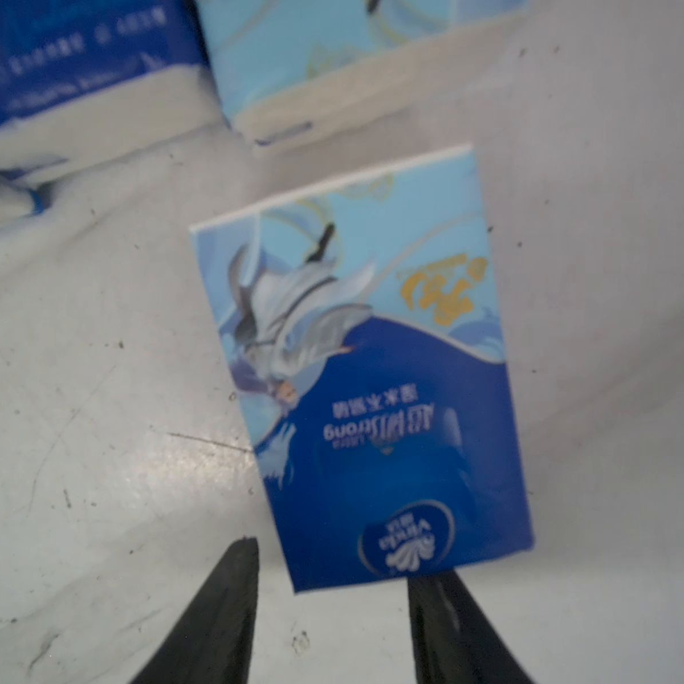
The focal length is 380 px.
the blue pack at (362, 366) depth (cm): 6.7
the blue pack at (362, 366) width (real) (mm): 48
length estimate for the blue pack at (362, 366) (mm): 70
